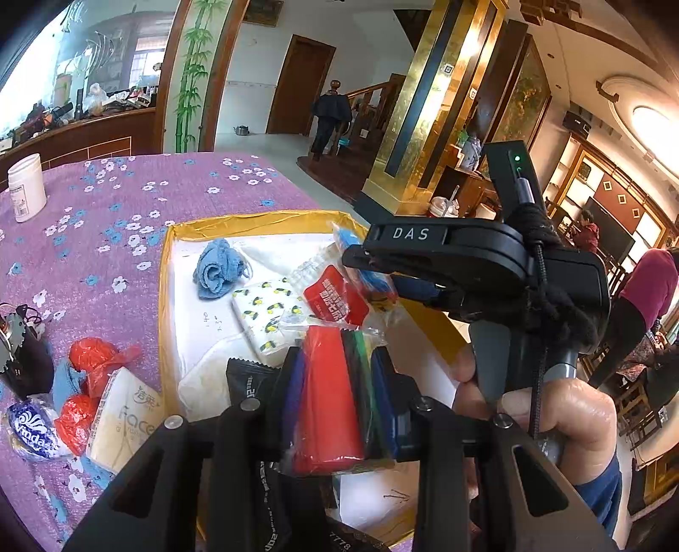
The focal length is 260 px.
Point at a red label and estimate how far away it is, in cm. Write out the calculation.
Location: (333, 299)
Endpoints: (320, 319), (353, 286)
Span in pixels = √((353 − 320)² + (319 − 286)²) = 47 px
Real span ≈ 3.7 cm
Depth = focal length × real span ÷ span in pixels = 260 × 3.7 ÷ 47 = 20.5 cm
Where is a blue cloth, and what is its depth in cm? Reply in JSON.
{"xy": [220, 267], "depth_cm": 20.5}
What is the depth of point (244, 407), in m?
0.071
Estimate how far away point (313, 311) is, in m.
0.209
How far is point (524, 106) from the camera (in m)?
2.316
